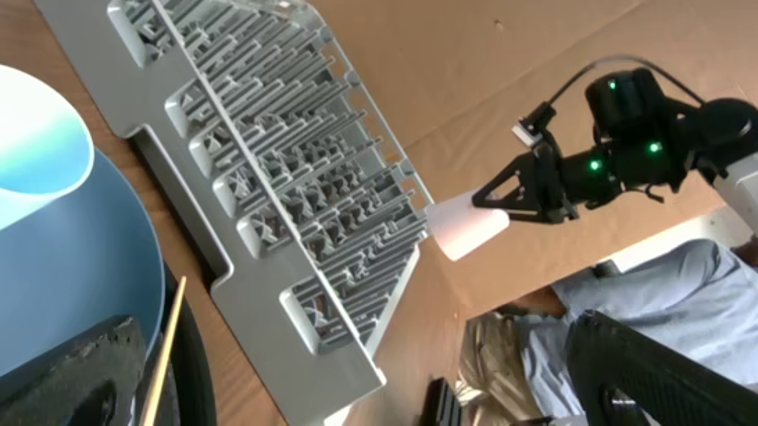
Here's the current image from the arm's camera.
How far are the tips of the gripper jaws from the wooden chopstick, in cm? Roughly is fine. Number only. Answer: 25
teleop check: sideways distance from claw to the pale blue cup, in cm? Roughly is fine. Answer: 20 left
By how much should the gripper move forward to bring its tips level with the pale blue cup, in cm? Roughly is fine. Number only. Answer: 17
